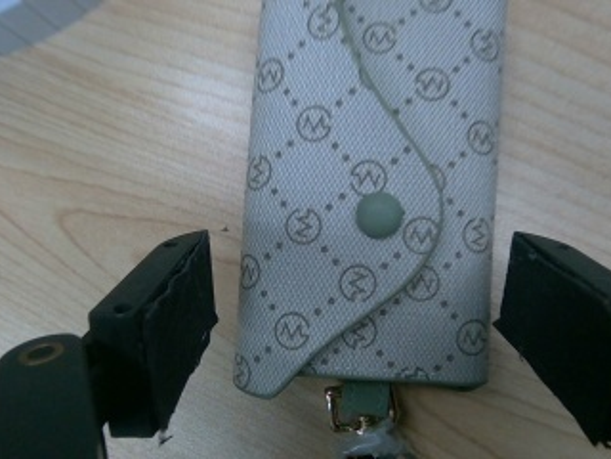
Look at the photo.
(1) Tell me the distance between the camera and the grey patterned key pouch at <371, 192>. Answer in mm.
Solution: 95
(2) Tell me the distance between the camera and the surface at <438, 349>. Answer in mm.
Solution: 96
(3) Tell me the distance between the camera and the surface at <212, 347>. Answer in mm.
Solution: 123
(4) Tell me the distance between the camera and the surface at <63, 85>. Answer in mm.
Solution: 131
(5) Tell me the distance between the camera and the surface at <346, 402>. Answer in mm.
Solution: 106
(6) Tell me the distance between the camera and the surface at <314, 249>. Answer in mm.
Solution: 96
